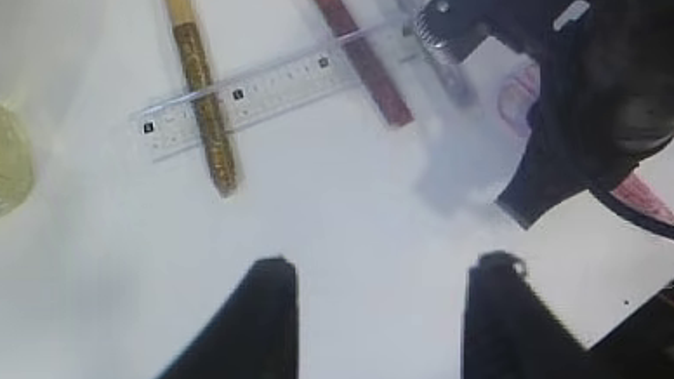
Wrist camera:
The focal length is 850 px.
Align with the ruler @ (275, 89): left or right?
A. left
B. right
A
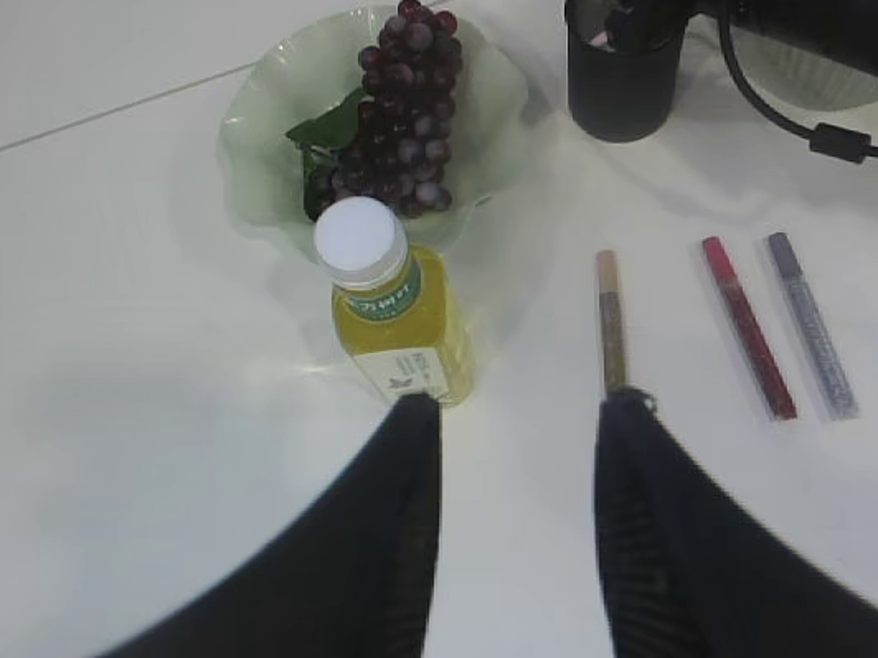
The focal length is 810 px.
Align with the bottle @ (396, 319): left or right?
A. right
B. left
B
